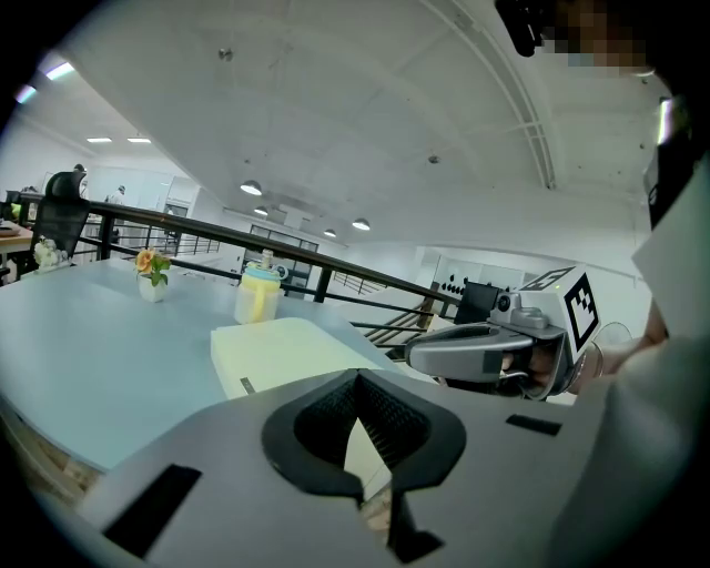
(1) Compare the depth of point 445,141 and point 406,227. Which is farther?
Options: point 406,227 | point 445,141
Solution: point 406,227
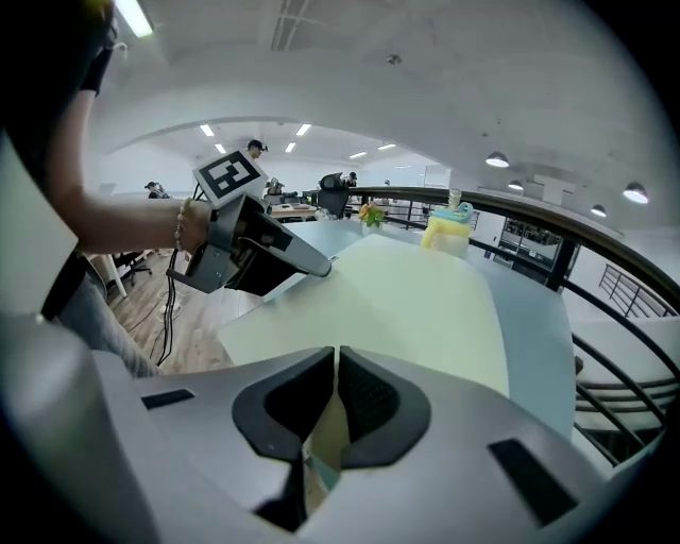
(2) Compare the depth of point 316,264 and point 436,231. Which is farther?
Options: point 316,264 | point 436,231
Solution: point 436,231
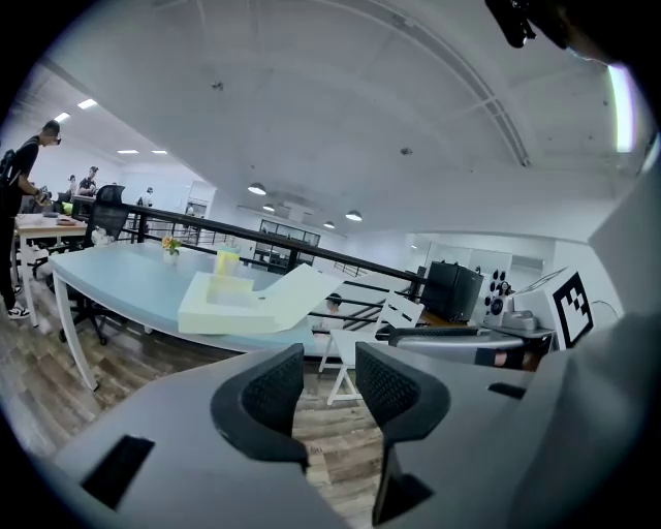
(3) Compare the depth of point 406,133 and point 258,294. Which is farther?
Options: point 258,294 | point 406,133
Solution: point 406,133
